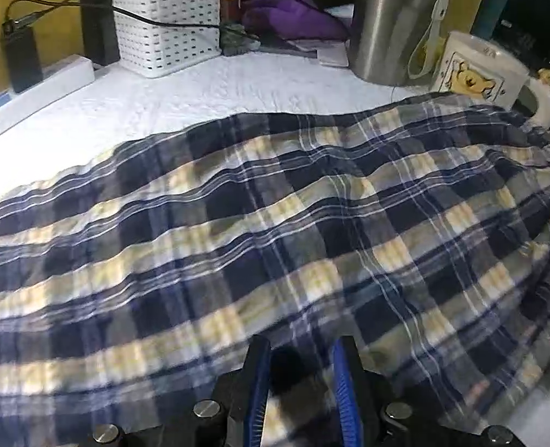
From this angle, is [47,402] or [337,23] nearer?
[47,402]

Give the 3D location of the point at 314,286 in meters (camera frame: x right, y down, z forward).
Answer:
(0.017, 0.026, 0.138)

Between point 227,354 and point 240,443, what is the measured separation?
0.064 m

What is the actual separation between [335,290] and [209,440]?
0.087 m

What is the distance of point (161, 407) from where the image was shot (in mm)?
112

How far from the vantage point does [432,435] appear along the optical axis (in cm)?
5.7

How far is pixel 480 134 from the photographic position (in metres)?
0.196

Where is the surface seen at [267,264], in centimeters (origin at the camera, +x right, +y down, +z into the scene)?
(-0.3, 1.8, 14.4)

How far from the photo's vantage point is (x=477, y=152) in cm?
19.3

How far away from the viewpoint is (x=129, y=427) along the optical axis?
104mm

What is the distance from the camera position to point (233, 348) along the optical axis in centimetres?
12.6

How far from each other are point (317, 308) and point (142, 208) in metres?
0.102

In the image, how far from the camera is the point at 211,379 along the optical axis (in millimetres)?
120

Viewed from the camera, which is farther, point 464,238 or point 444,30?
point 444,30

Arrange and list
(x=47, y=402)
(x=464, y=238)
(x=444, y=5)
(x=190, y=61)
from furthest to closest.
(x=190, y=61) → (x=444, y=5) → (x=464, y=238) → (x=47, y=402)

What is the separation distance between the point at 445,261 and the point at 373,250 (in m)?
0.040

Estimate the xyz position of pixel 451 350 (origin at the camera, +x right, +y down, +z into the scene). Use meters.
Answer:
(0.079, 0.056, 0.127)

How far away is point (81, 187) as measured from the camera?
175mm

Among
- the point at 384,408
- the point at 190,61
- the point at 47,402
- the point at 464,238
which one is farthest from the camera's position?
the point at 190,61

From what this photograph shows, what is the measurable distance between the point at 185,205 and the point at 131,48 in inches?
10.39

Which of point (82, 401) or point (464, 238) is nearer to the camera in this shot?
point (82, 401)

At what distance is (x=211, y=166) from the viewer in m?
0.178

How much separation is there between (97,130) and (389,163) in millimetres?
234
